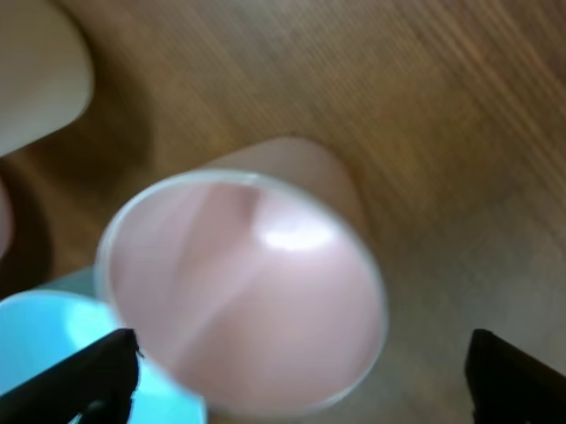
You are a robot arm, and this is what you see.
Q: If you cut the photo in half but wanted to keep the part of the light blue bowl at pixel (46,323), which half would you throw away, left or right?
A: Right
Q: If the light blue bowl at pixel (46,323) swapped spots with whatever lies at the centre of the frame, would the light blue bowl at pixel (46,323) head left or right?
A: Right
